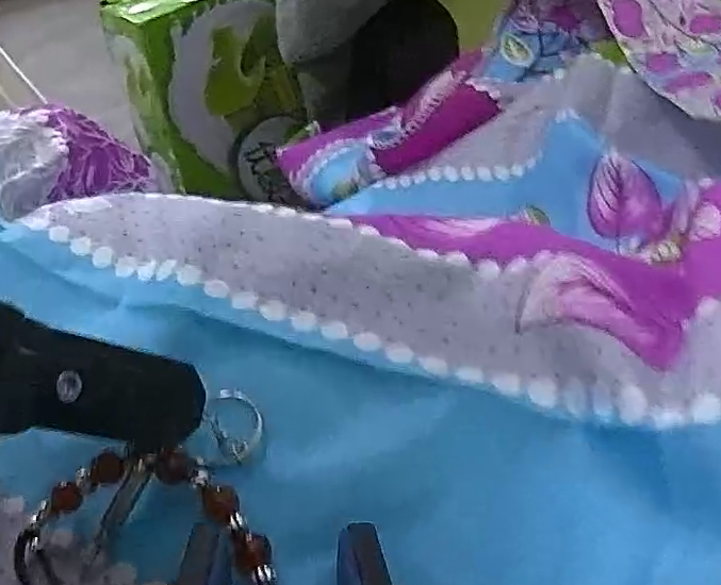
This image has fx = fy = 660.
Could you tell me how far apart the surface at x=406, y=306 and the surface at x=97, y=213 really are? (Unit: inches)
It comes to 4.1 in.
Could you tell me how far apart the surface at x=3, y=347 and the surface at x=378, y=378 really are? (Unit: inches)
It comes to 3.8 in.
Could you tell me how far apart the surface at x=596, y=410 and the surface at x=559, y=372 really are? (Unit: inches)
It comes to 0.5 in.
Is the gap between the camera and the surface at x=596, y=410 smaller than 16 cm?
yep
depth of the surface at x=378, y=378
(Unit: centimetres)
14.8 cm, roughly.
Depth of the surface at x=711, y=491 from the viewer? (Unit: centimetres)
Close to 10.9 cm.
